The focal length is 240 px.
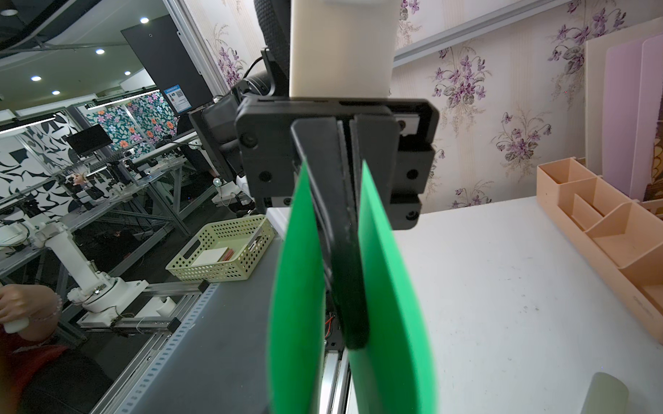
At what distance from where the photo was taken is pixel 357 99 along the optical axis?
0.391ft

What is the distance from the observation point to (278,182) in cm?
13.0

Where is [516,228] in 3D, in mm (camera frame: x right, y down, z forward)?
(410, 45, 532)

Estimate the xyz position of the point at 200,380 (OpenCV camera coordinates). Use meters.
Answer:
(-0.268, 0.332, 0.519)

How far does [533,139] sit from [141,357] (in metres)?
1.09

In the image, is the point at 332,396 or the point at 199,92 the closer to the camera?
the point at 332,396

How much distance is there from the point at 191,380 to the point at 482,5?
92.7 centimetres

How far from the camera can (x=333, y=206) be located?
3.19 inches

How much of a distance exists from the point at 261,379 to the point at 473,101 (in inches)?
28.13

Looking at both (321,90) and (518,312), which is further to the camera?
(518,312)

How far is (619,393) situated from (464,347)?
164mm

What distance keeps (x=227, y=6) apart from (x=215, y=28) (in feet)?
0.19

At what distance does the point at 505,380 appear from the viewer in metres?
0.34

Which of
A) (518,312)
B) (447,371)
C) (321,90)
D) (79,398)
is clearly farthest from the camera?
(79,398)

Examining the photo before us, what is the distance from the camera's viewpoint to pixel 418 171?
0.419 feet

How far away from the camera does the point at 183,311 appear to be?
72.2 centimetres

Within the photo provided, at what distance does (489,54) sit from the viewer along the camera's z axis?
1.665 feet

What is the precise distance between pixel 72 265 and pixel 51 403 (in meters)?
0.33

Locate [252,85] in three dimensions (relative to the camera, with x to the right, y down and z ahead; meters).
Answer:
(-0.077, -0.112, 0.241)

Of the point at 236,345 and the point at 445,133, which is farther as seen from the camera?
the point at 445,133

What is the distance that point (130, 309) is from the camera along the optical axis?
0.84 m

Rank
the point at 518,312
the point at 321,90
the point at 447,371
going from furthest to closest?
the point at 518,312
the point at 447,371
the point at 321,90

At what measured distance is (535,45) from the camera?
48.3 cm
